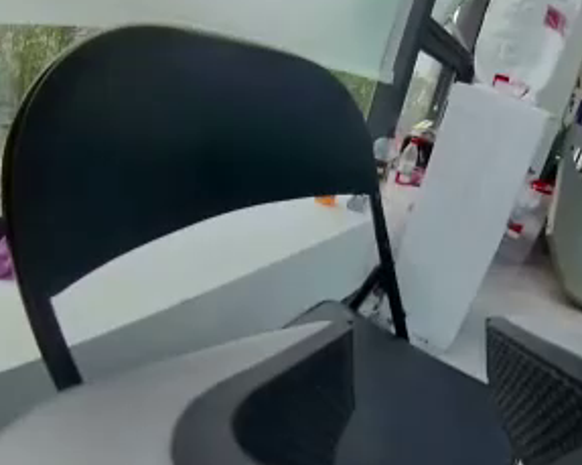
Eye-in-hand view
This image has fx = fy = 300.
> Which is farther from the spot the photo was taken from, pixel (217,96) or pixel (325,173)?
pixel (325,173)
> Which is farther from the spot the photo was taken from, pixel (540,210) or pixel (445,200)?
pixel (540,210)
> Which is farther from the spot the photo was taken from, pixel (333,189) or pixel (432,183)?
pixel (432,183)
> Tell me how far it is between pixel (333,189) and pixel (432,183). Answer in centimeters. Write numbers in words.
forty-nine centimetres
> What is the direct line distance between pixel (445,200) and pixel (217,96)? Answer in centimeters. Write numbers in words.
sixty-seven centimetres
